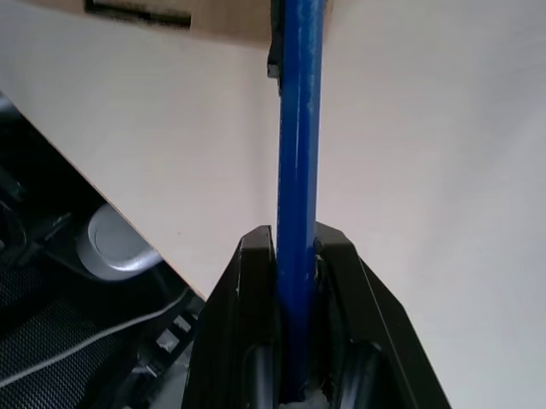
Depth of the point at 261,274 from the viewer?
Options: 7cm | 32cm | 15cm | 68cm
7cm
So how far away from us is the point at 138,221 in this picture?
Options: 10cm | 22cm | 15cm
22cm
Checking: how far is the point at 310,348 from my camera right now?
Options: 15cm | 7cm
7cm
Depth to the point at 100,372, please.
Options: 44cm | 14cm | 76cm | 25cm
44cm
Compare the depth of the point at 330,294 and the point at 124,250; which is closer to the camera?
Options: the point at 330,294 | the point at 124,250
the point at 330,294
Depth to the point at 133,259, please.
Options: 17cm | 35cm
35cm
